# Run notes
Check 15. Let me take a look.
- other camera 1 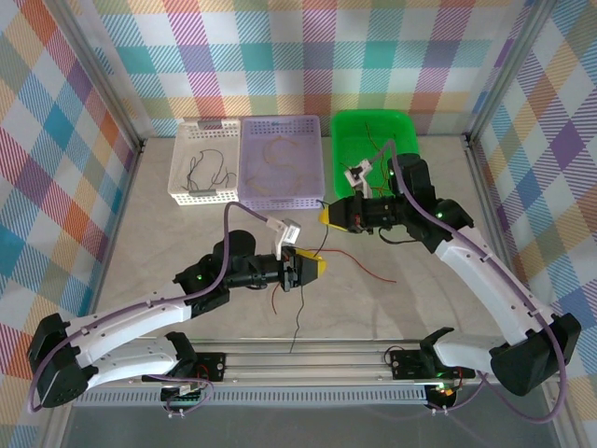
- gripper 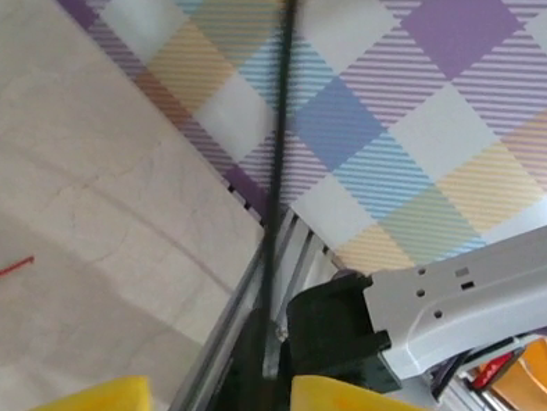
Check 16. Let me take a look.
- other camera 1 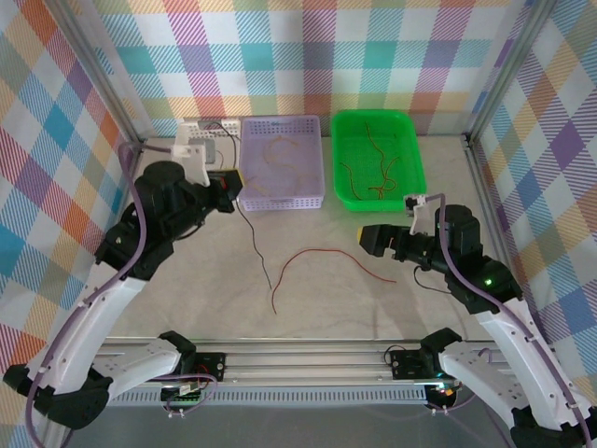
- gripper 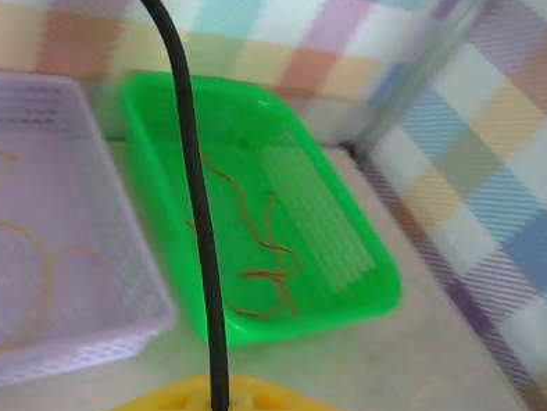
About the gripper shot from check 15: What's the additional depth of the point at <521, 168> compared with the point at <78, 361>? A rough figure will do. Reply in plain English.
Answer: It's 271 mm farther away.
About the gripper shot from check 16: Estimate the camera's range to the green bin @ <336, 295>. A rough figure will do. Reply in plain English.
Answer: It's about 685 mm away.
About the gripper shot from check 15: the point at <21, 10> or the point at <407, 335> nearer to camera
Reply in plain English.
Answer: The closer one is the point at <407, 335>.
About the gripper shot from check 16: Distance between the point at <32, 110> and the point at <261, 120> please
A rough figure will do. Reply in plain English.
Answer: Approximately 317 mm.
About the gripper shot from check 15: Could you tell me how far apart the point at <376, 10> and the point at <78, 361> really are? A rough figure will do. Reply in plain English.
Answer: Straight line: 467 mm.
